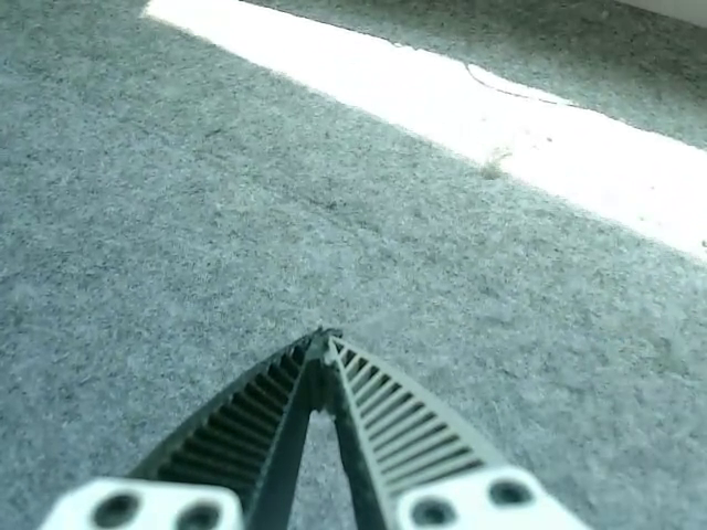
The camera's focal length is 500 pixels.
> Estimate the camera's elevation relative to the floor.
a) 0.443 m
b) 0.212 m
b)
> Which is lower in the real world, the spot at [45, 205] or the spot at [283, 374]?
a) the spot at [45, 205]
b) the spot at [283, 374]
a)
